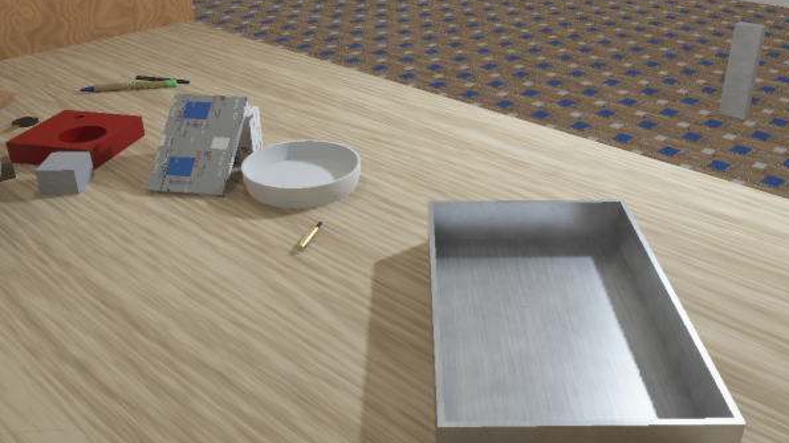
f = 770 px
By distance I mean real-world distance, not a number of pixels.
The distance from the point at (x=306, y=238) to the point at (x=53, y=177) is 11 in.
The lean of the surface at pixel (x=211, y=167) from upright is 55°.
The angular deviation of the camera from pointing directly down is 62°.
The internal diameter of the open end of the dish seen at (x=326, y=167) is 5 in.
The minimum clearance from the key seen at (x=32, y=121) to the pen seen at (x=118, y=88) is 4 in.
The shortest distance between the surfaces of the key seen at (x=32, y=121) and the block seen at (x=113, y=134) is 2 in.
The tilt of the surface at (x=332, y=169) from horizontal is 0°.
